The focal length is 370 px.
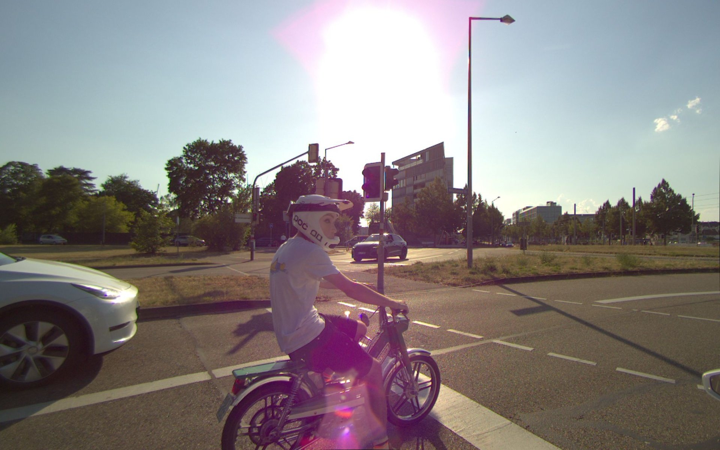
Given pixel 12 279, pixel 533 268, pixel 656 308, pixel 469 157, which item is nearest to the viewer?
pixel 12 279

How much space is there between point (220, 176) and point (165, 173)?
10.1 m

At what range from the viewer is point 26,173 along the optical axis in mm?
73087

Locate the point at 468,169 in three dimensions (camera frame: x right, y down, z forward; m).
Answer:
(4.10, -2.16, 14.24)

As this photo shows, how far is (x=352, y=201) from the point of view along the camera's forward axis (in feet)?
7.48

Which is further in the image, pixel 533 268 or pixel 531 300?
pixel 533 268

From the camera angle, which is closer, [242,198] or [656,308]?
[656,308]

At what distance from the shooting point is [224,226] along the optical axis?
31.9 m

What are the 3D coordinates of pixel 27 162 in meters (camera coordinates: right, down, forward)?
(-65.98, -12.31, 72.68)

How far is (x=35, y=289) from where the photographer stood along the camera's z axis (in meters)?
3.36

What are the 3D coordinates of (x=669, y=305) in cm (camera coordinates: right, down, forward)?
(628, 152, 755)

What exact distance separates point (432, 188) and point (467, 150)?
60.8m

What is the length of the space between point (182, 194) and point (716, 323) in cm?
7447

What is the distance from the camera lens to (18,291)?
326 cm

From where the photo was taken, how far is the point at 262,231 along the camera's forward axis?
64072 millimetres

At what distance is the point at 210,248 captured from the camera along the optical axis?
102ft

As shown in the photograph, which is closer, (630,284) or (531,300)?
(531,300)

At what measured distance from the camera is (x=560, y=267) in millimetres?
12958

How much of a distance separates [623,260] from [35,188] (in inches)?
3569

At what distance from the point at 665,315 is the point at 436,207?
6355 cm

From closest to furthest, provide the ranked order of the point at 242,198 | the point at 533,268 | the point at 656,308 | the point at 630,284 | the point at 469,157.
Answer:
the point at 656,308 → the point at 630,284 → the point at 533,268 → the point at 469,157 → the point at 242,198

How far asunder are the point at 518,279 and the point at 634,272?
5.76m

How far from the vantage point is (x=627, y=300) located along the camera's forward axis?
798 centimetres
